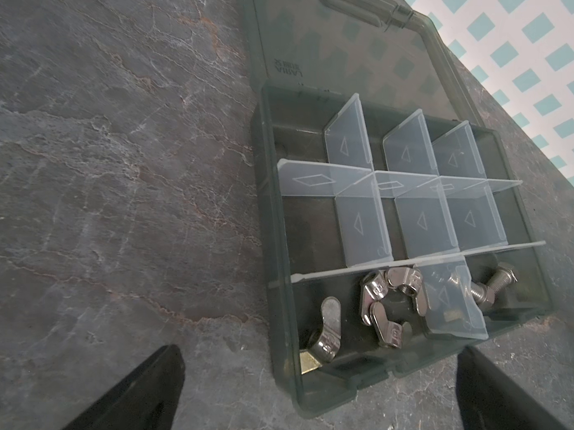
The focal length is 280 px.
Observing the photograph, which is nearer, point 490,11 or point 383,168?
point 383,168

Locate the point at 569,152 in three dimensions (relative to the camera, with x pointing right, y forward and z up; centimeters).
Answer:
(54.1, 46.9, 11.2)

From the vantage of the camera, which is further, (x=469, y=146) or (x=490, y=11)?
(x=490, y=11)

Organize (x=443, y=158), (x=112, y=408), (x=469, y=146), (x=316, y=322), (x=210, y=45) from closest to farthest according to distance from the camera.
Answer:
(x=112, y=408)
(x=316, y=322)
(x=210, y=45)
(x=469, y=146)
(x=443, y=158)

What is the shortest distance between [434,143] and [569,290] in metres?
0.306

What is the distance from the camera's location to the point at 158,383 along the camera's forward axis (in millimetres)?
95

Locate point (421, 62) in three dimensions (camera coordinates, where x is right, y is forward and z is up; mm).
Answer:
(194, 370, 205)

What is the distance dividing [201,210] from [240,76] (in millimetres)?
122

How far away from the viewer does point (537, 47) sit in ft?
1.283

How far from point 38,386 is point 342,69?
1.079ft

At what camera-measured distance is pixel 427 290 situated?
0.241 meters

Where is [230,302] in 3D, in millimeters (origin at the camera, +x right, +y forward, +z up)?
(-37, 193, -55)

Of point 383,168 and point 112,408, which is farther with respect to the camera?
point 383,168

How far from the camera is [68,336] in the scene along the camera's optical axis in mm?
160

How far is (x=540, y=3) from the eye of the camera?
35.6 cm

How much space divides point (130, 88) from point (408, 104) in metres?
0.294

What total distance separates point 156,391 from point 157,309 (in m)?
0.091

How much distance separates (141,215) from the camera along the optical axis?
0.188 meters

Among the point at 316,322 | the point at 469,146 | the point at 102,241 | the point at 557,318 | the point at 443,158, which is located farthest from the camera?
the point at 557,318

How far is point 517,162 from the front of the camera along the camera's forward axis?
407 mm

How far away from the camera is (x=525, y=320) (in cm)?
23.2

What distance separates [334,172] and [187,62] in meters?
0.148

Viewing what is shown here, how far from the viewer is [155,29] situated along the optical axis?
0.228 m
